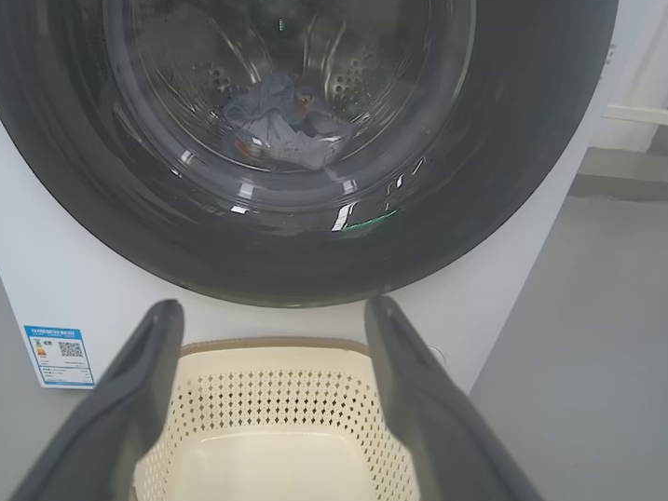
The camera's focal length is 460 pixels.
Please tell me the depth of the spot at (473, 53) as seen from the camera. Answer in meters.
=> Roughly 0.36 meters
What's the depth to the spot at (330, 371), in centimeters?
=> Roughly 57 centimeters
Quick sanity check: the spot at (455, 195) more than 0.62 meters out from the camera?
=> No
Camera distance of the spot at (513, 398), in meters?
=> Roughly 0.71 meters
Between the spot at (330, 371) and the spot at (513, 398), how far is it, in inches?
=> Roughly 12 inches
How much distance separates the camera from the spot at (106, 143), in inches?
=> Roughly 14 inches
